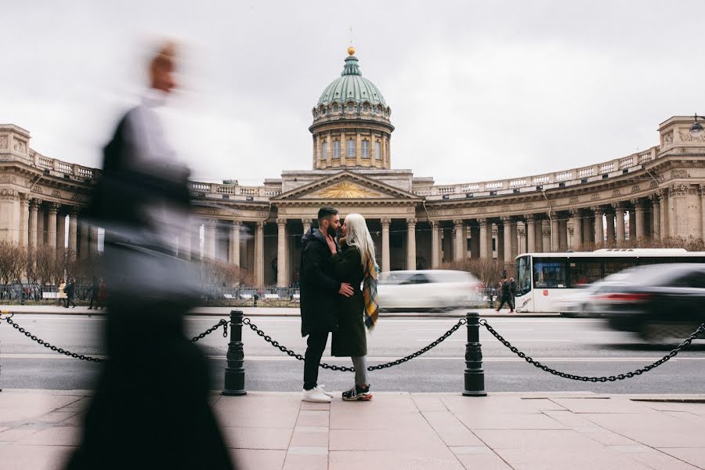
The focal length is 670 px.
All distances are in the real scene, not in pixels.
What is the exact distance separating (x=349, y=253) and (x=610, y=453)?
3615 millimetres

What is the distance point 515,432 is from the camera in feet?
21.7

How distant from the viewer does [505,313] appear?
109 ft

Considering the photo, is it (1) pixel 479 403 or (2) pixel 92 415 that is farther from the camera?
(1) pixel 479 403

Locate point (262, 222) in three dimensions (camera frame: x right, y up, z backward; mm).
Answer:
(-10053, 1361, -75125)

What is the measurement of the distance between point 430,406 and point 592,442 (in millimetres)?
2158

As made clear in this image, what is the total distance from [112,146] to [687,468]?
16.0ft

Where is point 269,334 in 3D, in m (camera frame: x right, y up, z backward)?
(-2.33, -2.78, -18.69)

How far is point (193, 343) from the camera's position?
317cm

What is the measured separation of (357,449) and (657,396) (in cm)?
483

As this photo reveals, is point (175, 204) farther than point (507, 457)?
No

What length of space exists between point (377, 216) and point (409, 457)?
224 ft

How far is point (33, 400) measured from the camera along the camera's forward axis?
26.2 ft

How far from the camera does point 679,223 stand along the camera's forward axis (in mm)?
51500

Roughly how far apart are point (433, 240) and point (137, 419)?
2904 inches

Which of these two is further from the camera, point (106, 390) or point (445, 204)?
point (445, 204)

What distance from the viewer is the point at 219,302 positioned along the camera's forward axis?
3.50m

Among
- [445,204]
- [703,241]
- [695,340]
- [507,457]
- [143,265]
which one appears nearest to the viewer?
[143,265]

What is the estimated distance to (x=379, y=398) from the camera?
8.48 meters

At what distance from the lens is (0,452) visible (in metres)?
5.53

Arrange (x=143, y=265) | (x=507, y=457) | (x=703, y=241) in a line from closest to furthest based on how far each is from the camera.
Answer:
(x=143, y=265), (x=507, y=457), (x=703, y=241)

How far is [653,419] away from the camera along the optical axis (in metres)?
7.26

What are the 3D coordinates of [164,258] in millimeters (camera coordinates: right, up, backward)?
(-851, -108, -3029)
